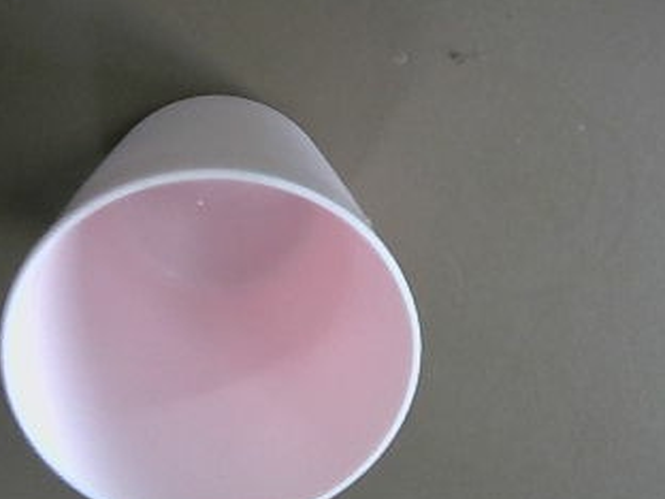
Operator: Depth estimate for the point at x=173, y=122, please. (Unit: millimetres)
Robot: Maybe 222 mm.
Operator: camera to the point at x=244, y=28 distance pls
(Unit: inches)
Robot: It's roughly 9.5 in from the lens.
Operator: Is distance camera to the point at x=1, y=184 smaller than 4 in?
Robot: No.
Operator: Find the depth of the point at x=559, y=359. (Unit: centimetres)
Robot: The point at x=559, y=359 sits about 29.2 cm away.
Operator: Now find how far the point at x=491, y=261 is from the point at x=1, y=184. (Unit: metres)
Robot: Around 0.131 m, point to point.
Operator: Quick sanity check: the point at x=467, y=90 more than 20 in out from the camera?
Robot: No.
